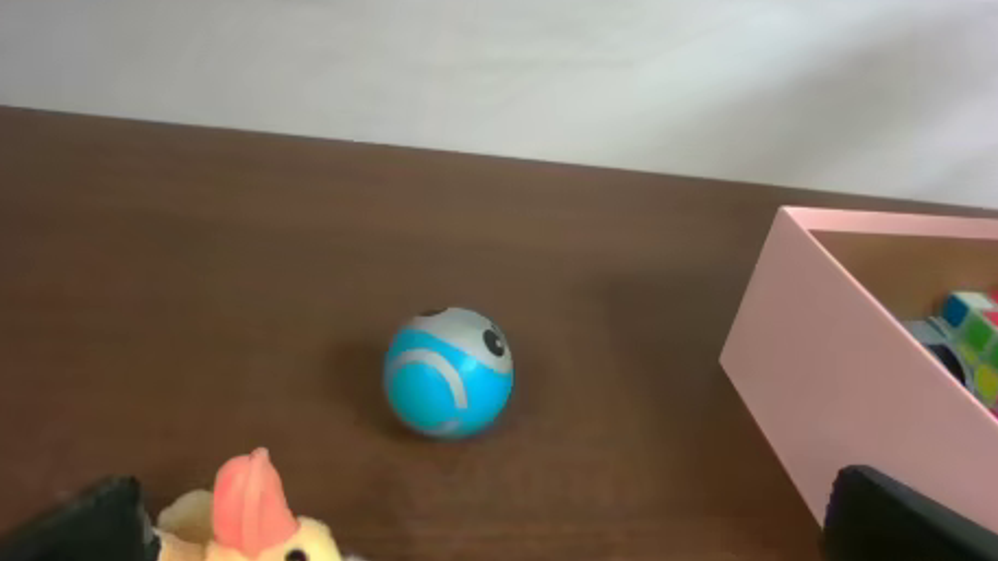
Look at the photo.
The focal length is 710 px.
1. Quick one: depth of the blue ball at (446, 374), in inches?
11.7 in
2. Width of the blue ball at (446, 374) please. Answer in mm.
55 mm
